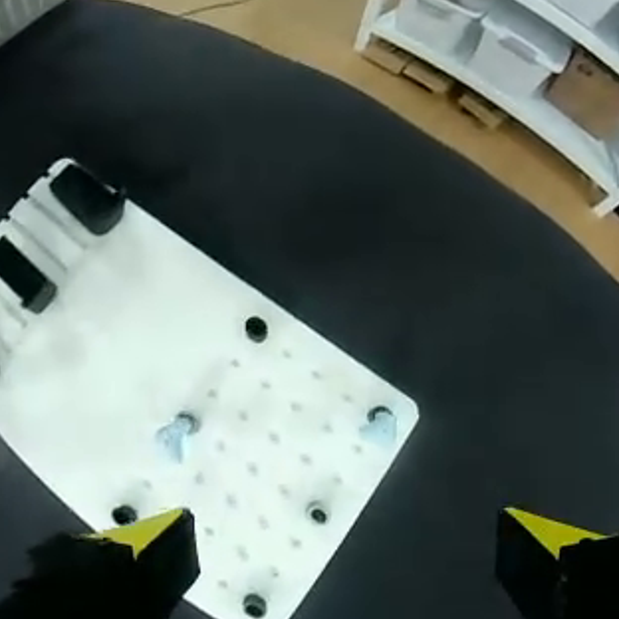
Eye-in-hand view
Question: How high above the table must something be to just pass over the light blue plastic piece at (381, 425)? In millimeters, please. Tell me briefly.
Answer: It reaches 23 mm.

